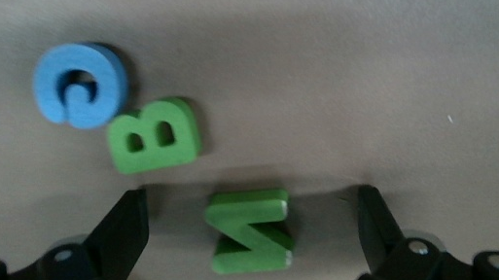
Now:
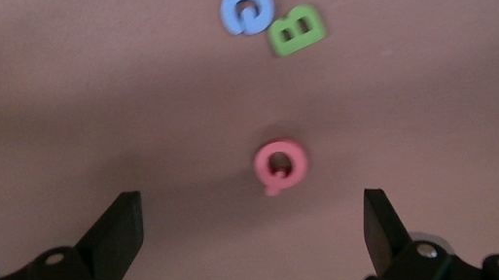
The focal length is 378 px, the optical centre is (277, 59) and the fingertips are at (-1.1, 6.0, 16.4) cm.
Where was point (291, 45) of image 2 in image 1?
[137, 161]
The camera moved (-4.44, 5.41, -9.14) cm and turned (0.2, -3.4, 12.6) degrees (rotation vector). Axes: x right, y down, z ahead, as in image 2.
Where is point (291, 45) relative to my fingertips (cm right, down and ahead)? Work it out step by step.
Same point in image 1: (137, 161)
Lens distortion: small
With the camera's turn undone = (137, 161) rotated by (-0.2, 3.4, -12.6) degrees = (187, 186)
Parallax in y = 186 - 45 = 141 px
Pixels from centre = 186 - 59 = 127 px
Depth = (focal length * move down - pixels from centre * move ahead) / parallax = (378 * 5.41 - 127 * (-9.14)) / 141 = (2044.98 - (-1160.78)) / 141 = 3205.76 / 141 = 22.7 cm
Right of the camera = (x - centre x) * depth / focal length = (291 - 277) * 22.7 / 378 = 0.8 cm
Down from the camera = (y - centre y) * depth / focal length = (45 - 59) * 22.7 / 378 = -0.8 cm
From the fingertips = (right, down, depth) - fingertips = (0.8, -0.8, 22.7) - (-1.1, 6.0, 16.4) = (1.9, -6.8, 6.3) cm
Between the fingers? no
